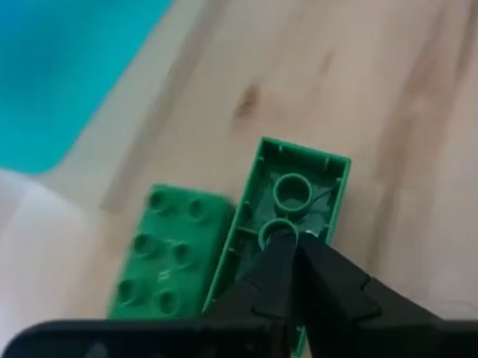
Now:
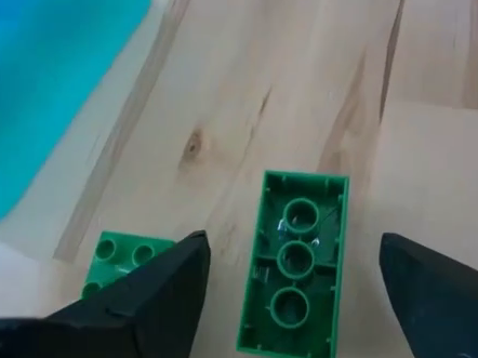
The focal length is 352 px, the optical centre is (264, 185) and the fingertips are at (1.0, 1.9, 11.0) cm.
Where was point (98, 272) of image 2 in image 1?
[151, 223]
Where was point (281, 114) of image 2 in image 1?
[346, 72]
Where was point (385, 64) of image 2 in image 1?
[468, 20]
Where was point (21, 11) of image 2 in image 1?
out of view
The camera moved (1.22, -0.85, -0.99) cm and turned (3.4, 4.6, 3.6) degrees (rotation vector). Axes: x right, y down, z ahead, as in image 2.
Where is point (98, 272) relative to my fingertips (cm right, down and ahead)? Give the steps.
In image 1: (151, 223)
Lens distortion: small
Without the rotation = (151, 223) rotated by (-3.4, -4.6, -3.6) degrees = (121, 254)
Disparity in x = 121 − 98 = 23 px
Pixels from centre = 121 − 264 = -143 px
Depth = (focal length × move right − pixels from centre × move ahead) ÷ disparity = (352 × 1.22 − (-143) × (-0.99)) ÷ 23 = (429.44 − 141.57) ÷ 23 = 287.87 ÷ 23 = 12.5 cm
Right of the camera = (x − centre x) × depth ÷ focal length = (98 − 264) × 12.5 ÷ 352 = -5.9 cm
Down from the camera = (y − centre y) × depth ÷ focal length = (272 − 185) × 12.5 ÷ 352 = 3.1 cm
From the fingertips = (right, down, depth) − fingertips = (-5.9, 3.1, 12.5) − (1.0, 1.9, 11.0) = (-6.9, 1.2, 1.5) cm
Between the fingers? no
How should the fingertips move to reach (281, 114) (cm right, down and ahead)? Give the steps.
In image 1: (346, 72)
Lens distortion: small
Without the rotation = (346, 72) rotated by (-3.4, -4.6, -3.6) degrees = (309, 92)
Disparity in x = 309 − 281 = 28 px
Pixels from centre = 309 − 264 = 45 px
Depth = (focal length × move right − pixels from centre × move ahead) ÷ disparity = (352 × 1.22 − 45 × (-0.99)) ÷ 28 = (429.44 − (-44.55)) ÷ 28 = 473.99 ÷ 28 = 16.9 cm
Right of the camera = (x − centre x) × depth ÷ focal length = (281 − 264) × 16.9 ÷ 352 = 0.8 cm
Down from the camera = (y − centre y) × depth ÷ focal length = (114 − 185) × 16.9 ÷ 352 = -3.4 cm
From the fingertips = (right, down, depth) − fingertips = (0.8, -3.4, 16.9) − (1.0, 1.9, 11.0) = (-0.2, -5.3, 5.9) cm
Between the fingers? no
